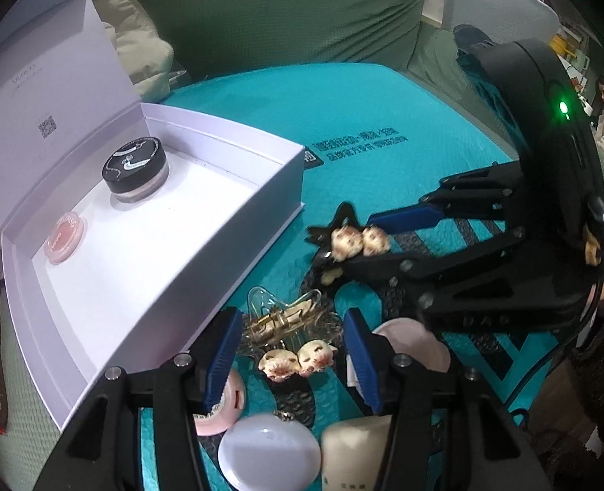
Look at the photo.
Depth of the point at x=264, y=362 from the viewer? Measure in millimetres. 103 millimetres.
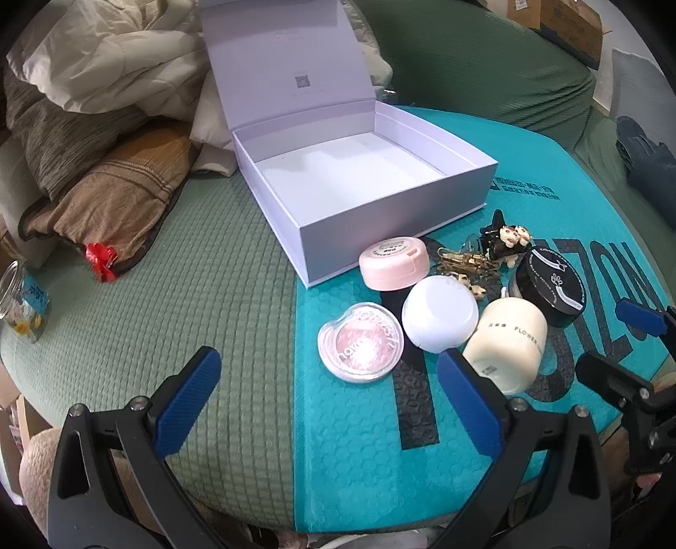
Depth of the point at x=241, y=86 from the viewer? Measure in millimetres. 255 millimetres.
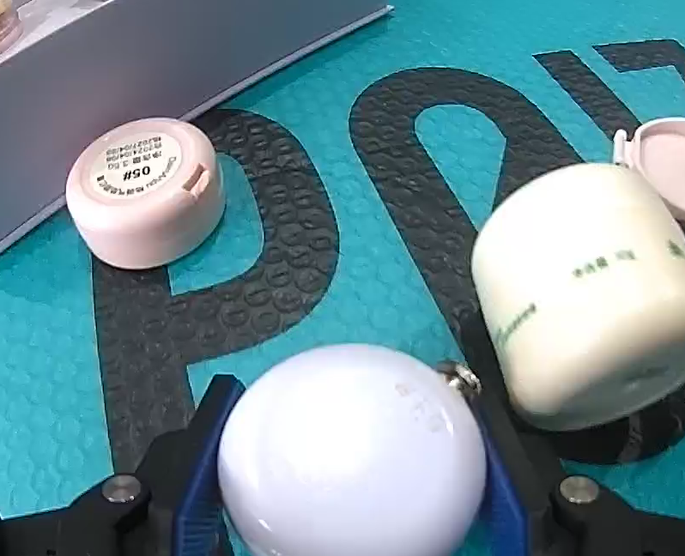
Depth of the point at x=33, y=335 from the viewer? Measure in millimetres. 139 millimetres.
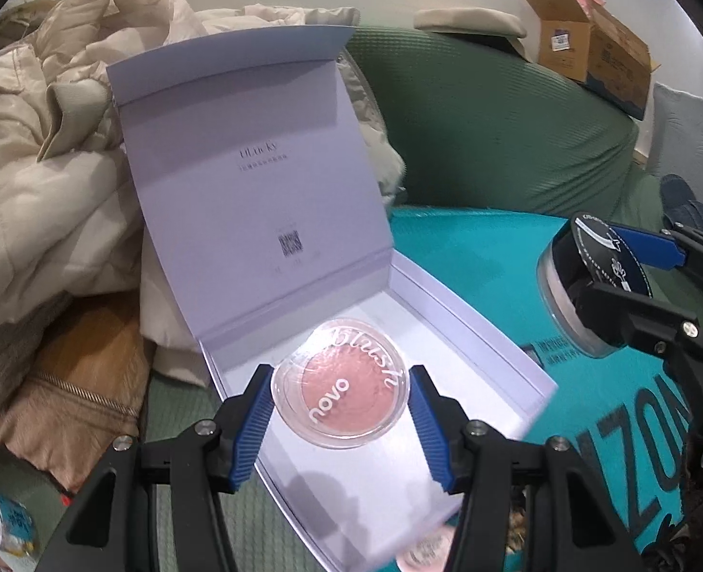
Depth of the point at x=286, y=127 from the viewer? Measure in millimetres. 238 millimetres.
